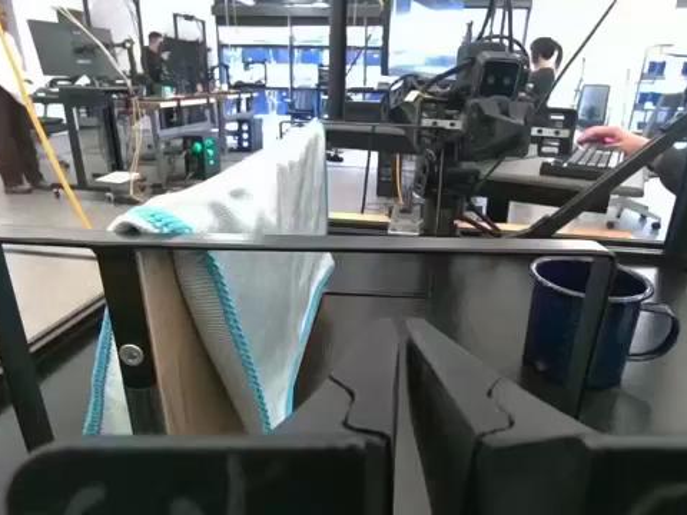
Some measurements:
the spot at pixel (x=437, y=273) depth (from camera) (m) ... 0.63
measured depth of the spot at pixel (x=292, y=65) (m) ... 3.88
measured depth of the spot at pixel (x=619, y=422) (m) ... 0.35
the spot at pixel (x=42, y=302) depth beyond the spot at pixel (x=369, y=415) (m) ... 2.30
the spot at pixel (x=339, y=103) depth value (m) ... 1.22
